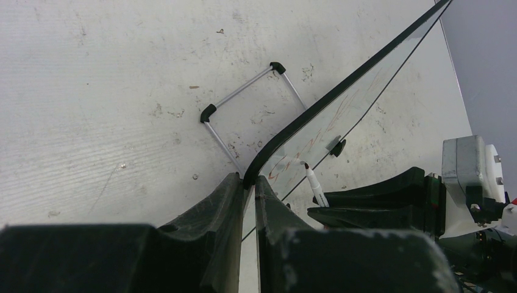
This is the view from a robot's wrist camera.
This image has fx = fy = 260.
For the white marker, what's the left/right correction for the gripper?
7.8 centimeters to the right
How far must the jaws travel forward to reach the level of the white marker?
6.4 centimeters
